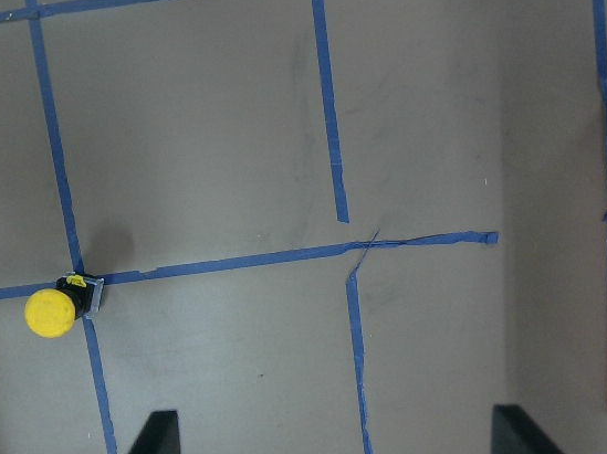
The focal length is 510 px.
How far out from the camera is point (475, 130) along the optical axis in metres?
0.450

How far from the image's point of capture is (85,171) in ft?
1.476

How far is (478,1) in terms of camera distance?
1.438 ft

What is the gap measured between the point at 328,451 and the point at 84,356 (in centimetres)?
24.5

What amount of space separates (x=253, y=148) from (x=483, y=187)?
20.5cm

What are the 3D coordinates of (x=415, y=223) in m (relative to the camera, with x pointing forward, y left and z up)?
(0.459, -0.099, 0.003)

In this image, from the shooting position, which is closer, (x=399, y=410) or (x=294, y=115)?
(x=294, y=115)

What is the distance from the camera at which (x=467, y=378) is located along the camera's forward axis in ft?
1.558

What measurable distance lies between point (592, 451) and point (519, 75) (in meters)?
0.355

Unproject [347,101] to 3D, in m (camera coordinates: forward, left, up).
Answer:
(0.446, -0.038, 0.109)

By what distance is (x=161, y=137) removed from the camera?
0.447m

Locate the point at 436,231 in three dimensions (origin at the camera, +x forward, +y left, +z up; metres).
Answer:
(0.460, -0.118, -0.004)

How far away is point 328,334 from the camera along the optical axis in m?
0.469

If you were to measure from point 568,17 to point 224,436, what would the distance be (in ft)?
1.580

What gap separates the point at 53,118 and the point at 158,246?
0.143 meters

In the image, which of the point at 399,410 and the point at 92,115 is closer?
the point at 92,115

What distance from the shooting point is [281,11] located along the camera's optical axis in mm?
437

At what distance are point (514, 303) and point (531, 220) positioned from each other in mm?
76

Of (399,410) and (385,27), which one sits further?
(399,410)

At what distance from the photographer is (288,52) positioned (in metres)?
0.441

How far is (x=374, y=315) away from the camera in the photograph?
1.534 ft
